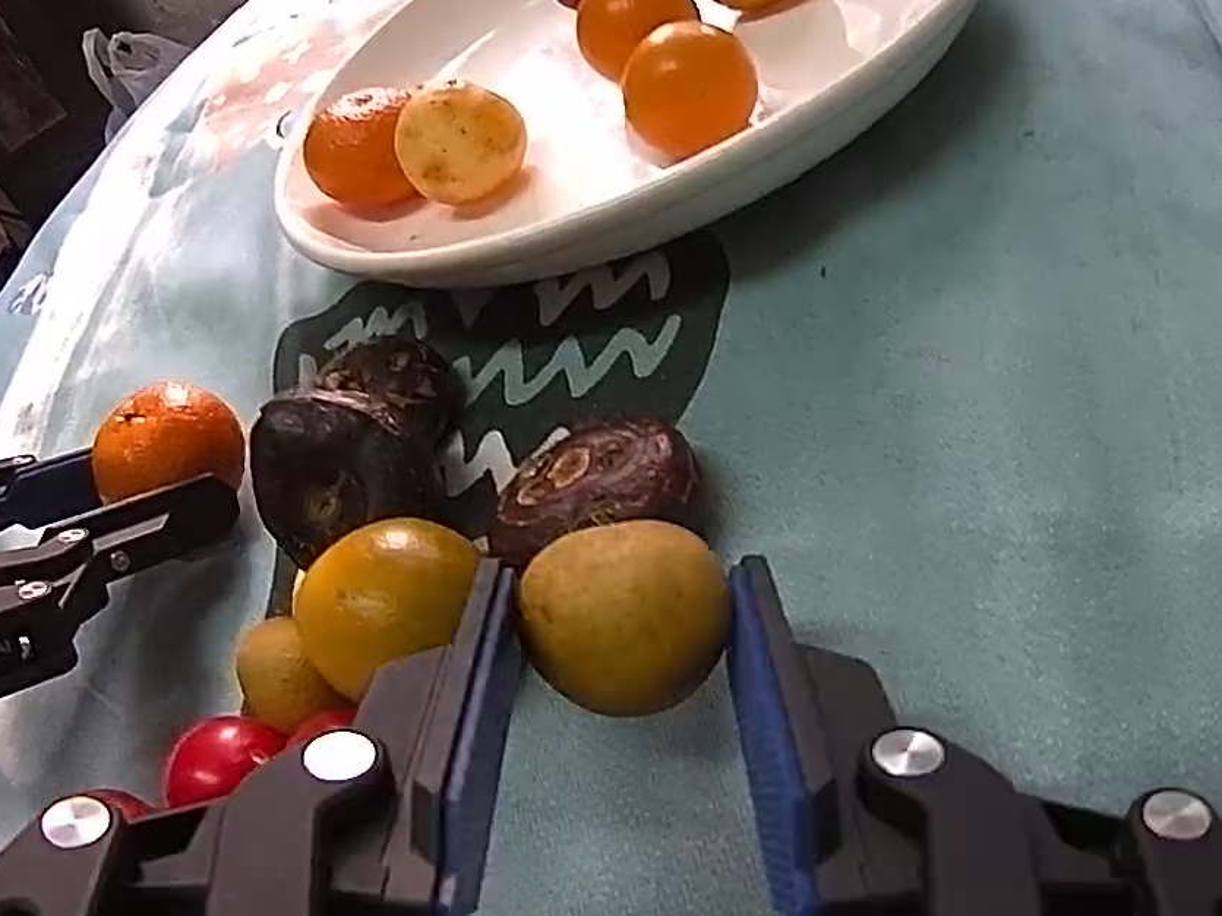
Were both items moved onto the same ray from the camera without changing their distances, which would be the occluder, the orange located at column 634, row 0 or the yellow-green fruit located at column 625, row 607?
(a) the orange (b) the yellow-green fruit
(b) the yellow-green fruit
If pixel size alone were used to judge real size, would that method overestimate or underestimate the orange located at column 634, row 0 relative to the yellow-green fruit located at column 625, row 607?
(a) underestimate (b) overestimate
(a) underestimate
